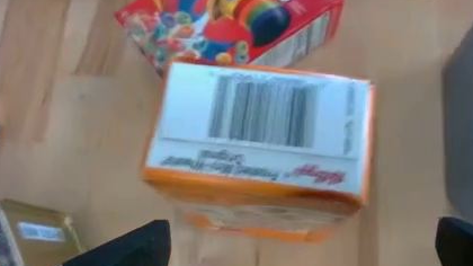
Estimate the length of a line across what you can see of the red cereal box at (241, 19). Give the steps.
Real span: about 12.9 cm
Opposite edges: (123, 27), (339, 13)
Apparent span = sqrt((339 - 123)^2 + (27 - 13)^2) = 216 px
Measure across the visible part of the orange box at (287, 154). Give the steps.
Real span: about 6.7 cm
Opposite edges: (150, 137), (369, 165)
Apparent span = sqrt((369 - 150)^2 + (165 - 137)^2) = 221 px
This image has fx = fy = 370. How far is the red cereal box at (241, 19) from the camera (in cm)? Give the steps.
Distance from the camera = focal length * real span / apparent span = 370 * 12.9 / 216 = 22.1 cm
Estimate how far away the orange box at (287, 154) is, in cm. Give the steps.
Distance from the camera = focal length * real span / apparent span = 370 * 6.7 / 221 = 11.2 cm
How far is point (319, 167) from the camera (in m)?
0.110
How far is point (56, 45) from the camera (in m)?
0.250
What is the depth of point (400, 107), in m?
0.247
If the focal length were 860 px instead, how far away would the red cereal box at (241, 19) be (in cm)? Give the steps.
Distance from the camera = focal length * real span / apparent span = 860 * 12.9 / 216 = 51.4 cm
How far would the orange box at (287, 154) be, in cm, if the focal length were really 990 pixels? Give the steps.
Distance from the camera = focal length * real span / apparent span = 990 * 6.7 / 221 = 30.0 cm
